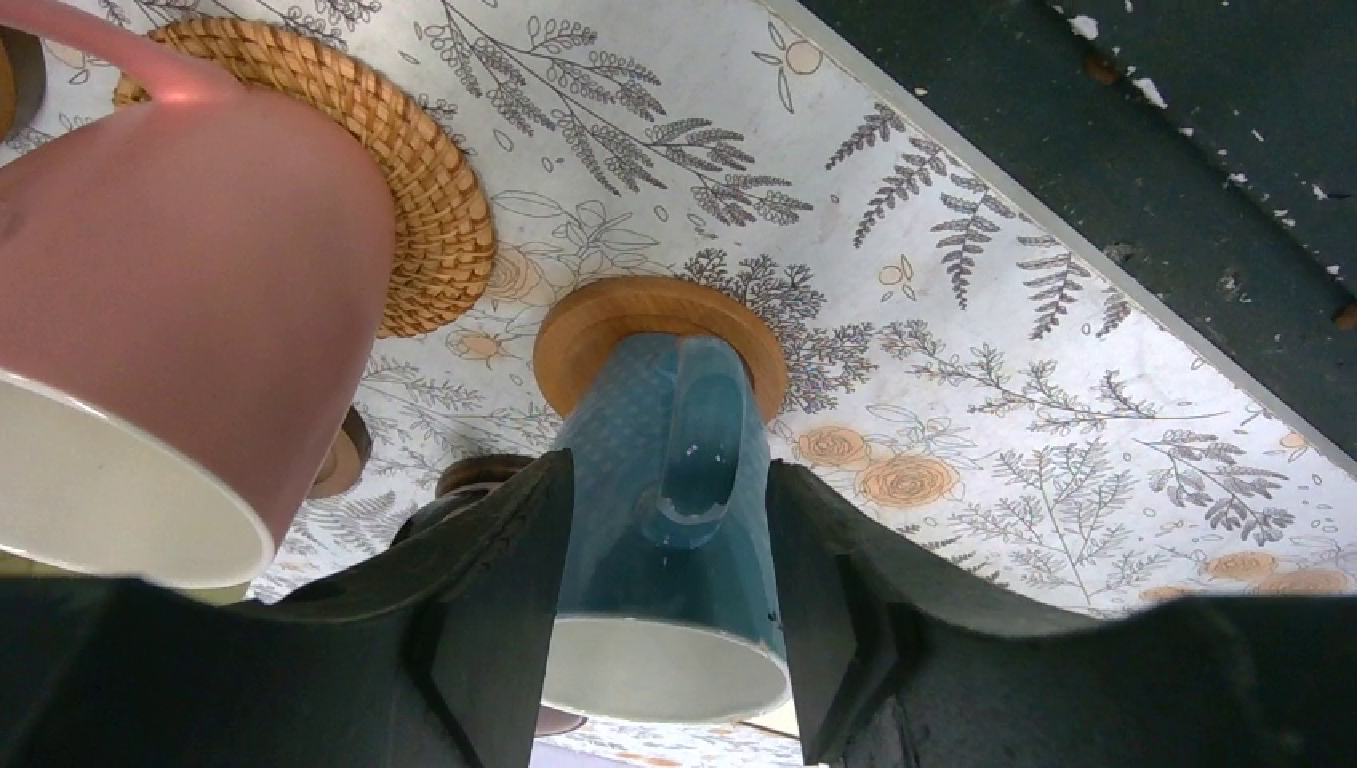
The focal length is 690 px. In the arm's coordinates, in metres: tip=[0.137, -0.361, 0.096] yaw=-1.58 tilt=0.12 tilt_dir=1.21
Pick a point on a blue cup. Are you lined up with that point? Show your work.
Blue cup: at (676, 488)
Spot straight below the gripper: (676, 444)
Offset right in the picture ≈ 0.000 m
Offset up in the picture ≈ -0.007 m
Picture right, in the arm's axes = (cos(yaw), sin(yaw)) = (cos(-1.58), sin(-1.58)) = (-0.009, -1.000)
Picture up, in the arm's axes = (-sin(yaw), cos(yaw)) = (1.000, -0.009)
Move = offset right · picture right + offset up · picture up = 0.000 · (-0.009, -1.000) + (-0.007) · (1.000, -0.009) = (-0.007, 0.000) m
Target = tip + move = (0.137, -0.361) + (-0.007, 0.000) = (0.130, -0.361) m
Length of the move = √((-0.007)² + 0.000²) = 0.007 m
Lined up (within 0.02 m)? 0.007 < 0.02, so yes
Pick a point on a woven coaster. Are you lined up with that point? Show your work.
Woven coaster: at (271, 56)
Spot straight below the gripper: (676, 444)
Offset right in the picture ≈ -0.109 m
Offset up in the picture ≈ 0.054 m
Picture right, in the arm's axes = (cos(yaw), sin(yaw)) = (cos(-1.58), sin(-1.58)) = (-0.009, -1.000)
Picture up, in the arm's axes = (-sin(yaw), cos(yaw)) = (1.000, -0.009)
Move = offset right · picture right + offset up · picture up = -0.109 · (-0.009, -1.000) + 0.054 · (1.000, -0.009) = (0.055, 0.109) m
Target = tip + move = (0.137, -0.361) + (0.055, 0.109) = (0.192, -0.252) m
Length of the move = √(0.055² + 0.109²) = 0.122 m
Lined up (within 0.02 m)? 0.122 ≥ 0.02, so no
